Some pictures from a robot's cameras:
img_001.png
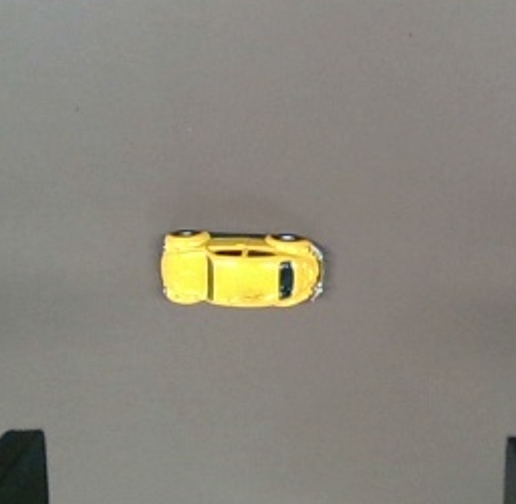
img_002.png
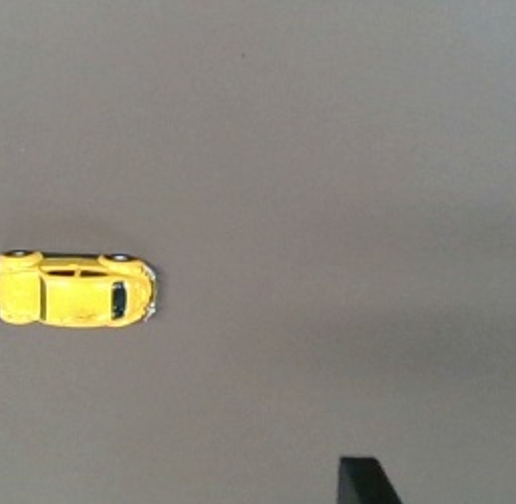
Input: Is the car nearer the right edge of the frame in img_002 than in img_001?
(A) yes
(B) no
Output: (B)
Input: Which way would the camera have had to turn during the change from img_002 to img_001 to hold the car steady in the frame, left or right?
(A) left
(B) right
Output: (B)
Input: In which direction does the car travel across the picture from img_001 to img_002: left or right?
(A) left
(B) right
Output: (A)
